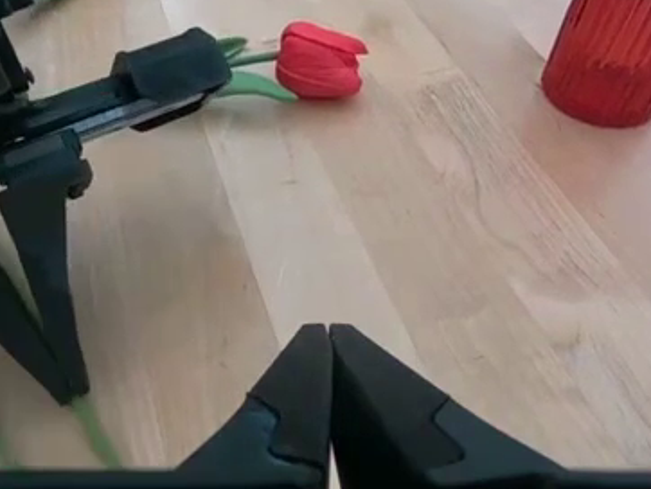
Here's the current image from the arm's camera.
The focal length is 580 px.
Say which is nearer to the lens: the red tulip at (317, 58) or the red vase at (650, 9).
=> the red vase
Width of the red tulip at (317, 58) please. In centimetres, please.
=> 4.1 cm
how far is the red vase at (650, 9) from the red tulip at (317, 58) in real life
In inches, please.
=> 5.5 in
